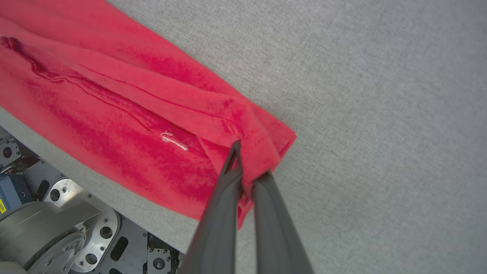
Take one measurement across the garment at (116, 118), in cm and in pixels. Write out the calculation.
Physical span ~ 13.9 cm
Edges: (87, 165), (166, 40)
Span in the image = sqrt((166 - 87)**2 + (165 - 40)**2) = 148 px
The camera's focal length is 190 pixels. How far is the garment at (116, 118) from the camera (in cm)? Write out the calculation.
Distance = focal length * physical span / span in the image = 190 * 13.9 / 148 = 17.8 cm
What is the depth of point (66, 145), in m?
0.17
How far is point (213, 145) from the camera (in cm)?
15.9
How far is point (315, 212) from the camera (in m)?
0.17
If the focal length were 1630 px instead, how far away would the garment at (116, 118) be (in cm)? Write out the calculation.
Distance = focal length * physical span / span in the image = 1630 * 13.9 / 148 = 153.1 cm
